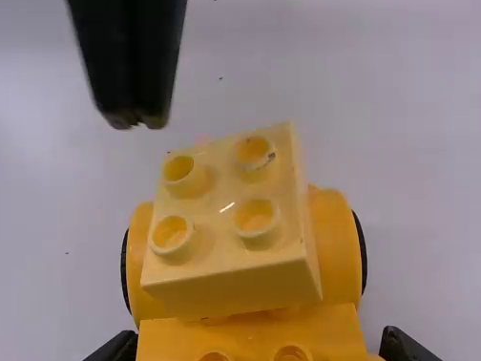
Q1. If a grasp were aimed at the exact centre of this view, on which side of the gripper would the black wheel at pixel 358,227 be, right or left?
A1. right

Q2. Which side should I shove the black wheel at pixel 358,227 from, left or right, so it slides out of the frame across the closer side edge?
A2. left

